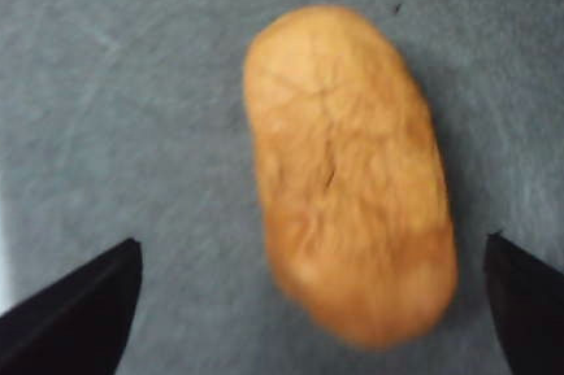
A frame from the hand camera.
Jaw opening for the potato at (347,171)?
48 mm
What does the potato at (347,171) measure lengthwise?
90 mm
